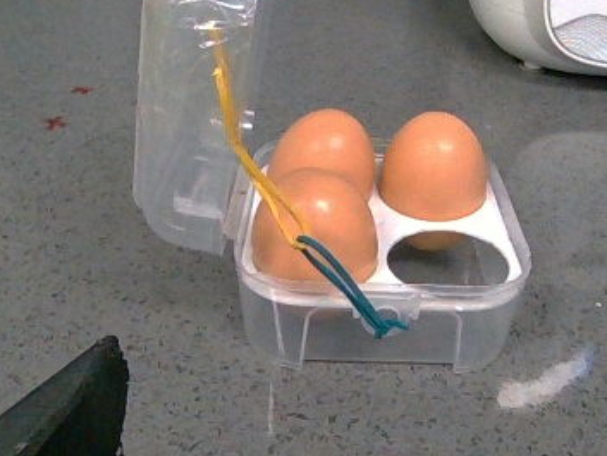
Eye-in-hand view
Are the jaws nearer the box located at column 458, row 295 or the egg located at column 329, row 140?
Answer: Comparing distances from the fingertips to the box and to the egg located at column 329, row 140, the shorter one belongs to the box.
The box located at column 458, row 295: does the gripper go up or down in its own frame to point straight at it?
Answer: To aim directly at the box located at column 458, row 295, the end effector must shift, in its own frame, down.
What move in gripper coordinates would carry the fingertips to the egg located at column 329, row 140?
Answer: Using the gripper's own axes, the move from the fingertips to the egg located at column 329, row 140 is 1.4 cm left, 3.3 cm down and 15.9 cm forward.
